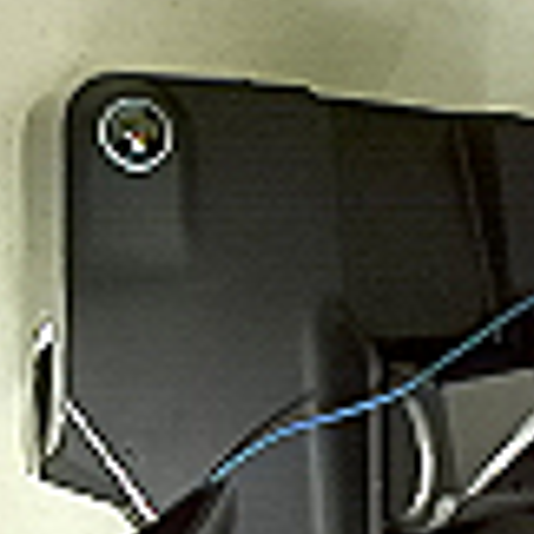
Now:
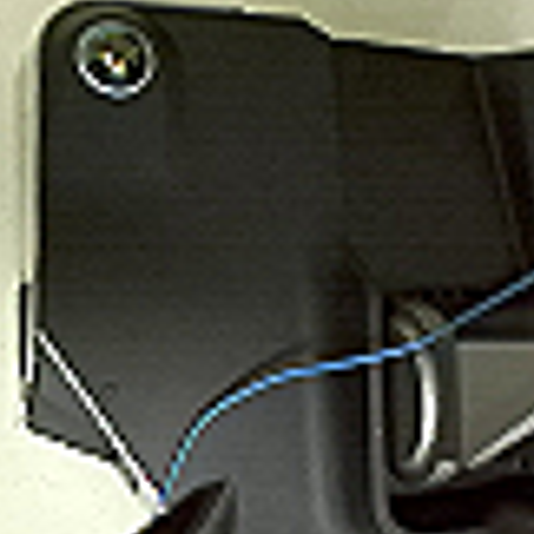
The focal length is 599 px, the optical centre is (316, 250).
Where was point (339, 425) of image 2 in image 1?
[341, 475]
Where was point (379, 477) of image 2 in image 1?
[375, 527]
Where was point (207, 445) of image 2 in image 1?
hidden
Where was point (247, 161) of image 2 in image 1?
[256, 228]
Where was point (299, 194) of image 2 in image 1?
[303, 259]
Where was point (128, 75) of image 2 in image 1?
[148, 148]
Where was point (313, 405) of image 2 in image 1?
[314, 458]
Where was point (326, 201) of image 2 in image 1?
[327, 264]
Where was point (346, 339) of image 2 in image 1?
[347, 397]
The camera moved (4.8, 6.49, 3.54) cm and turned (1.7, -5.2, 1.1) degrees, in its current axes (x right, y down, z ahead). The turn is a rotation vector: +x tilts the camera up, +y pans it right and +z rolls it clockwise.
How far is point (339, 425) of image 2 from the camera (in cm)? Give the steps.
Same point in image 1: (341, 475)
Lens distortion: small
Corrected for the turn = (341, 475) rotated by (-1.7, 5.2, -1.1) degrees = (401, 496)
Disparity in y = 496 − 425 = 71 px
Pixels from centre = 496 − 250 = 246 px
Depth = (focal length × move down − pixels from centre × move ahead) / disparity = (599 × 6.49 − 246 × 3.54) / 71 = (3887.51 − 870.84) / 71 = 3016.67 / 71 = 42.5 cm
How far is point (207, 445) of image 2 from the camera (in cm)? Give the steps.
Same point in image 1: hidden, so can't triangulate
Depth by eye ≈ 40.2 cm
